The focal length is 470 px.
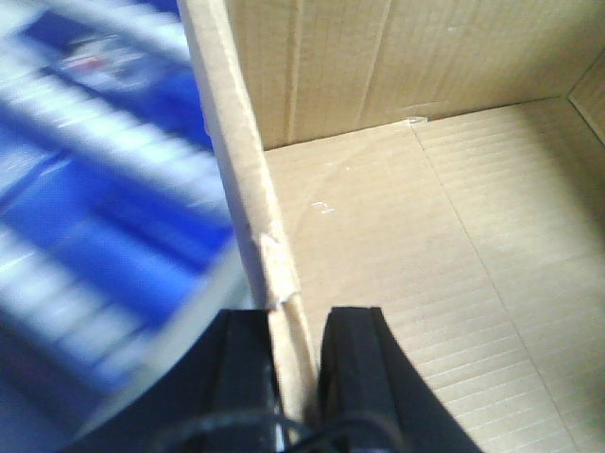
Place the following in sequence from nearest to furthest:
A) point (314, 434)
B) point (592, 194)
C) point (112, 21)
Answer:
point (314, 434) → point (592, 194) → point (112, 21)

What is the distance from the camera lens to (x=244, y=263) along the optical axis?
119 millimetres

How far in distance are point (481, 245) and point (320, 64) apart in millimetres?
162

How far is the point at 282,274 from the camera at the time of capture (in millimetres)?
102

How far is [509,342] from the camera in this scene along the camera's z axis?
289mm

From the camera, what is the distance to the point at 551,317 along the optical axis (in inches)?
11.73

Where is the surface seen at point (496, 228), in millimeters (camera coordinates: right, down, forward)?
(143, 15, 325)

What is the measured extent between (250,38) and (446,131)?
184mm

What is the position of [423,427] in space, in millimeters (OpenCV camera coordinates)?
(20, 33, 70)

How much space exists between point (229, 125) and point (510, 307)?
0.250 metres

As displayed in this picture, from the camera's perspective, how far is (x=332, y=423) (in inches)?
2.80

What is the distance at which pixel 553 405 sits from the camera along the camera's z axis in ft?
0.898

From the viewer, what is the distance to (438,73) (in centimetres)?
32.8

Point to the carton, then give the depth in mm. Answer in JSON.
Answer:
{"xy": [406, 236], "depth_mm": 317}

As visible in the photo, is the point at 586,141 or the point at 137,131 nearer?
the point at 586,141

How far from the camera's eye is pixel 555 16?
1.010 feet

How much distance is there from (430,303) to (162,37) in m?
0.421

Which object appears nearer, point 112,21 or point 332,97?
point 332,97
